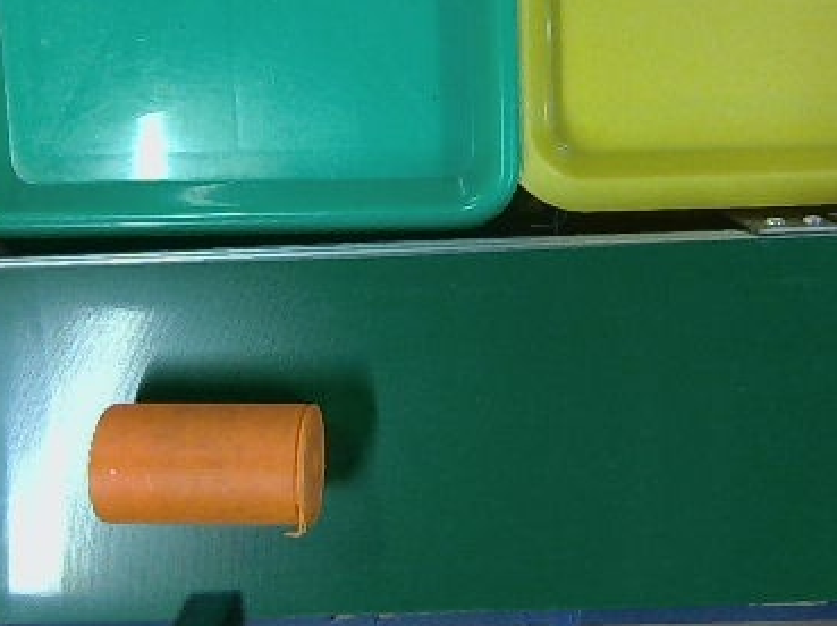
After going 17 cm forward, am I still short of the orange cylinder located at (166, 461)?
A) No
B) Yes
B)
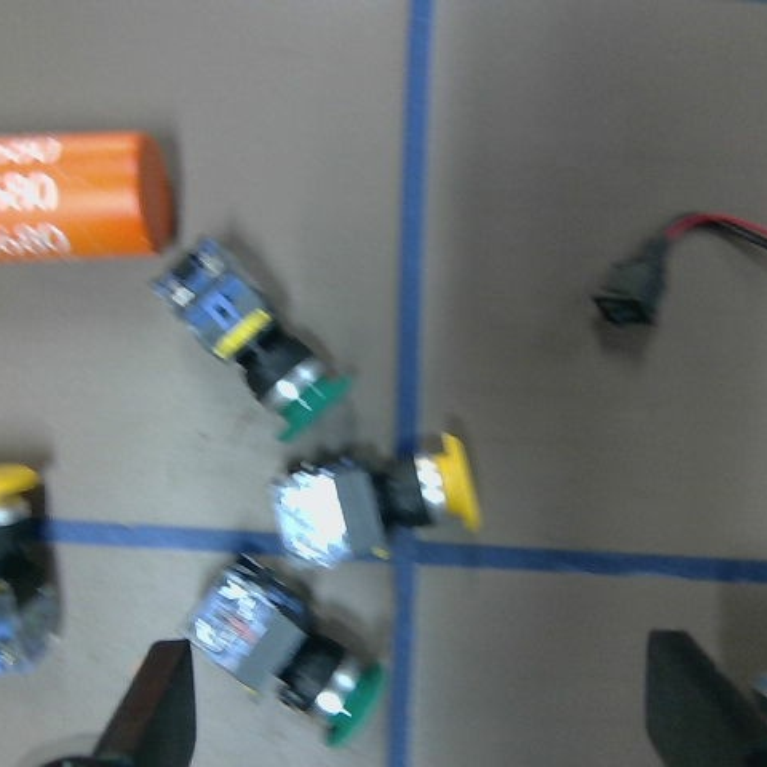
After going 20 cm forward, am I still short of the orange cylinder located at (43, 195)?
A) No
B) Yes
A)
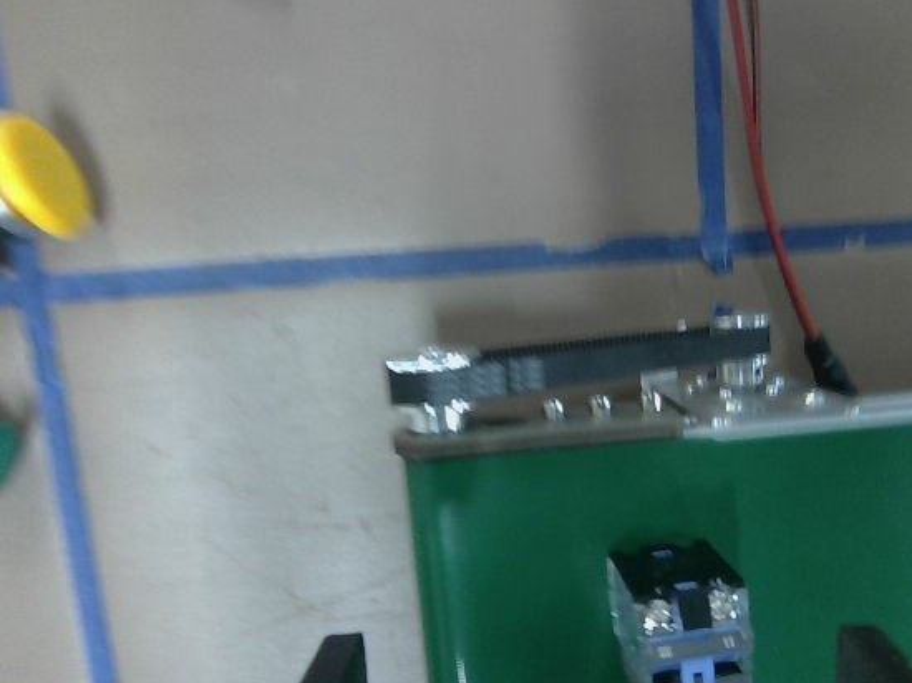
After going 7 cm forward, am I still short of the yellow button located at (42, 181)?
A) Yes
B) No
A)
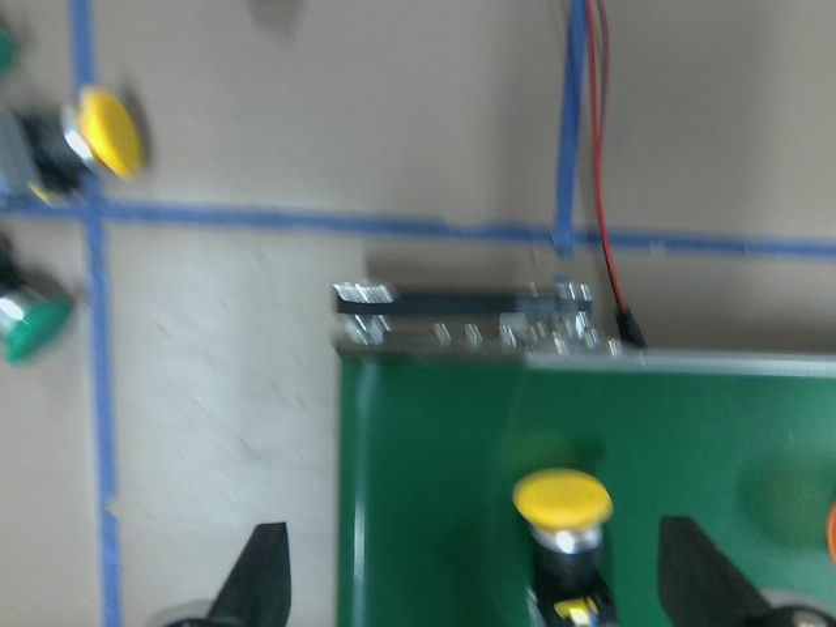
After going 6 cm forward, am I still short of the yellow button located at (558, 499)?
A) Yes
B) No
A)
